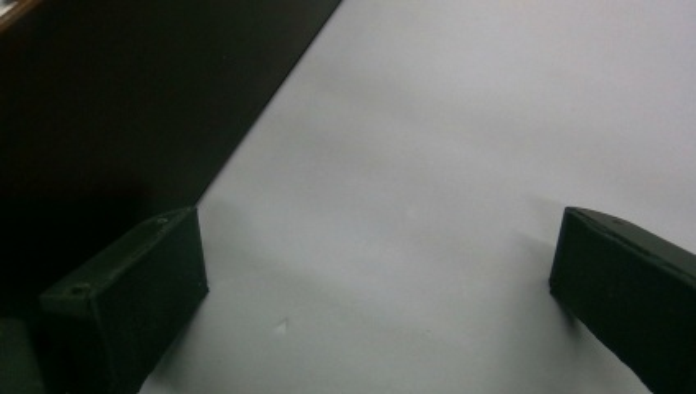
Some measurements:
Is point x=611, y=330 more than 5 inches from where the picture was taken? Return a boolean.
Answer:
false
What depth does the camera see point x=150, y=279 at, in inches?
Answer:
2.7 inches
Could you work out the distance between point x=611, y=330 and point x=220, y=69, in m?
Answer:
0.125 meters
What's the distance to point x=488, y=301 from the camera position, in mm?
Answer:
112 millimeters
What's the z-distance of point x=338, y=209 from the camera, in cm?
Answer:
12.6 centimeters
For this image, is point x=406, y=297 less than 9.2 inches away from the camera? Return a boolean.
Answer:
true
